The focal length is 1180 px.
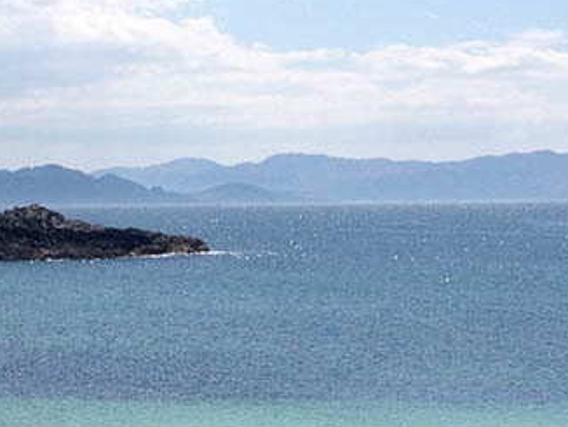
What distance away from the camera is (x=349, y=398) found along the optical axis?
240 feet

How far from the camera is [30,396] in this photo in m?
73.1

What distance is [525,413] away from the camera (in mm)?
68380

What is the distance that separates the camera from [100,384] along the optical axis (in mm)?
78001

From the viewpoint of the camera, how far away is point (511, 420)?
6652 centimetres

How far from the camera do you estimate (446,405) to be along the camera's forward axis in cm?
7097

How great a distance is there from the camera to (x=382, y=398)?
7317 cm
